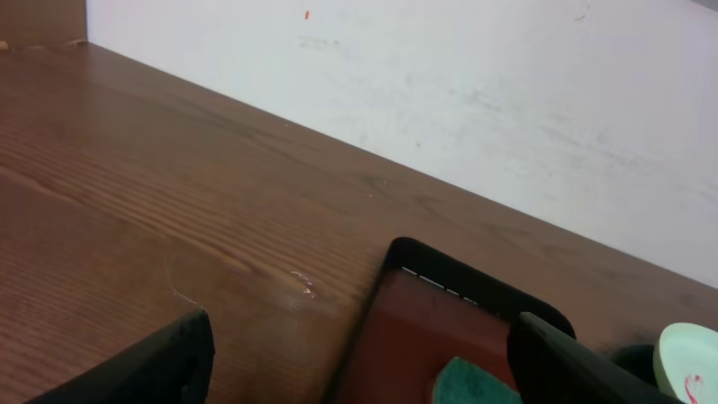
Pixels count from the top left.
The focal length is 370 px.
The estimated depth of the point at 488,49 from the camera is 20.0 in.
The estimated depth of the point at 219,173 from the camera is 16.4 in.
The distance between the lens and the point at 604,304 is 18.3 in.
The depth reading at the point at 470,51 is 20.1 in.
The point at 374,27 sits 20.3 in from the camera.
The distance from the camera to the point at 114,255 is 11.1 in.
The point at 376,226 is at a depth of 17.1 in.
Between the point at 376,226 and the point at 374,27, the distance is 11.3 in.
